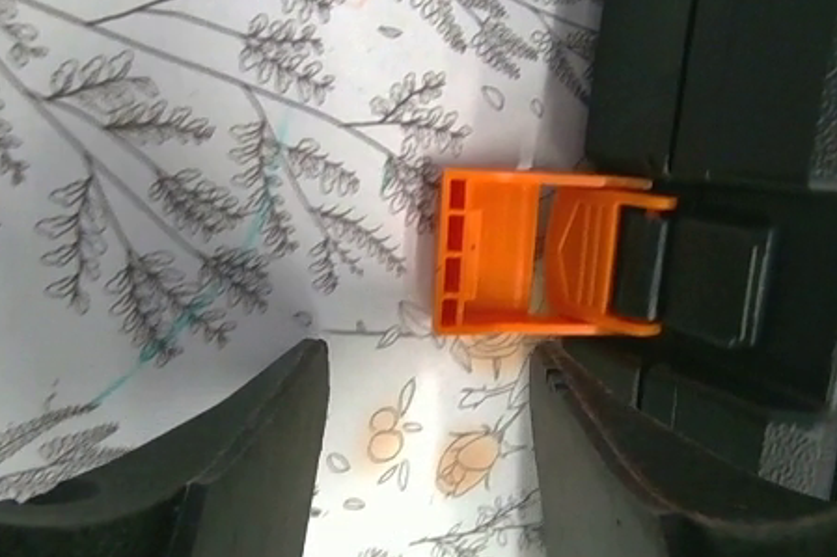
Input: Stitching this image onto the left end of a panorama, would the black tool case at pixel (817, 53) sit nearer the stitch line than the far edge?
Output: Yes
Input: If this photo were printed and then turned round through a full circle, which side would the black tool case at pixel (817, 53) be on, left or right?
Output: Right
